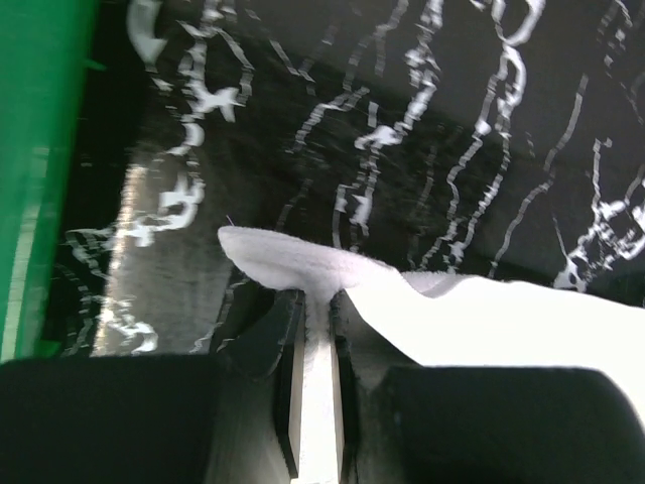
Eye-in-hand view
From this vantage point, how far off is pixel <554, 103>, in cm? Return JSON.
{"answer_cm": 21.7}
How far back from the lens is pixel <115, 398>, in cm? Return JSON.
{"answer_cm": 3.8}
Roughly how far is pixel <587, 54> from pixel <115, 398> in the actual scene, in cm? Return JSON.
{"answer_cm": 26.8}
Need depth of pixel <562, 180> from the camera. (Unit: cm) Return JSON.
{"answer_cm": 23.3}
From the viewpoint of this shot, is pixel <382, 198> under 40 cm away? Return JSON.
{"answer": true}
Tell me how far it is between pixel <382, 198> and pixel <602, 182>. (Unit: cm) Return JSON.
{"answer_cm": 14.5}
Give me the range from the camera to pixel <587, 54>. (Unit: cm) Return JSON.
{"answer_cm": 21.3}
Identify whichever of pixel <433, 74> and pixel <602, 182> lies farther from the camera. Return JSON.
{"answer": "pixel <602, 182>"}
